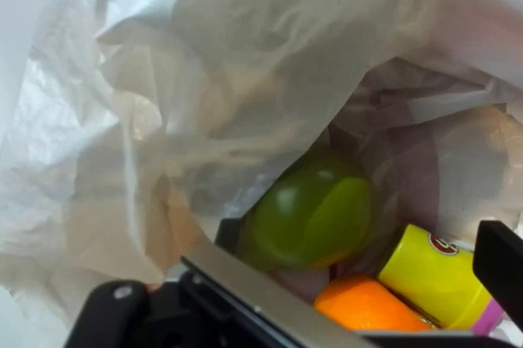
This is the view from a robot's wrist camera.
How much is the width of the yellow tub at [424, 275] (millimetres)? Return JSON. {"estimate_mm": 42}
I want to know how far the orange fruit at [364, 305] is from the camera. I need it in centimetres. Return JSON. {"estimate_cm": 22.5}
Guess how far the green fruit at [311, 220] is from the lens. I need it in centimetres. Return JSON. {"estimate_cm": 20.1}
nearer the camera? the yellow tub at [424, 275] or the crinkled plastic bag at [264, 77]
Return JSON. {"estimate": "crinkled plastic bag"}
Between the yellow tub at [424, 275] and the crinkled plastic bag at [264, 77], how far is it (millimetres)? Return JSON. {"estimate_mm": 137}
